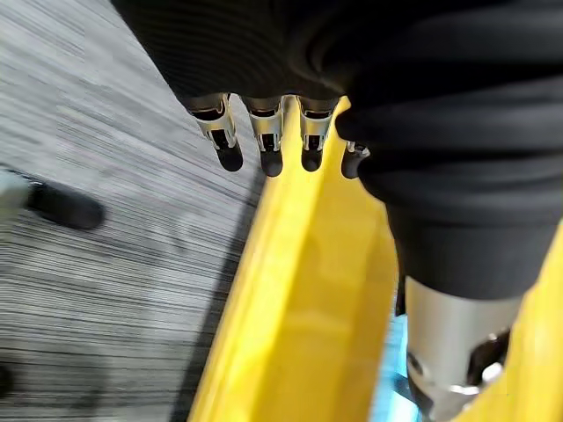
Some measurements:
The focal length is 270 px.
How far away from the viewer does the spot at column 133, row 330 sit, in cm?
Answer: 60 cm, roughly.
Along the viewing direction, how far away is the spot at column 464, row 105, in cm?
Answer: The spot at column 464, row 105 sits about 5 cm away.
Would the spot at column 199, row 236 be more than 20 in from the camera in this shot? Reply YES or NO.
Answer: YES.
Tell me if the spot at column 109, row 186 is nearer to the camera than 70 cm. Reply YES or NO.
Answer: YES.
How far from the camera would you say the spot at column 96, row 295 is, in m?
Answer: The spot at column 96, row 295 sits about 0.56 m away.
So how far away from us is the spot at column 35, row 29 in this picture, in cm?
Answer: I'd say 50 cm.
